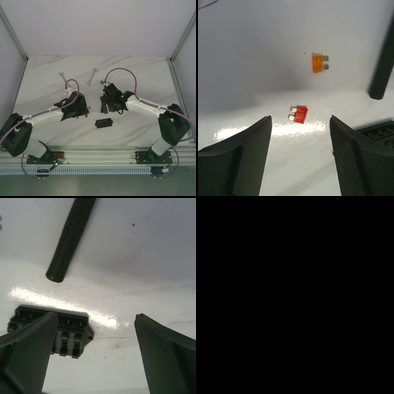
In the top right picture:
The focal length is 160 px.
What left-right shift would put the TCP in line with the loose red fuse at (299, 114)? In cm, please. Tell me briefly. About 0.6 cm to the right.
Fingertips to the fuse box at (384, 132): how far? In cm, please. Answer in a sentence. It measures 14.7 cm.
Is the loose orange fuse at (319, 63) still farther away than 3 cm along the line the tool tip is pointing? yes
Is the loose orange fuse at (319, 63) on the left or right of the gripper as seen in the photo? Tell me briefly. right
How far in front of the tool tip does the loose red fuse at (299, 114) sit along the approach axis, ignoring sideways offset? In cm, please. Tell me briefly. Roughly 2.1 cm ahead of the tips.
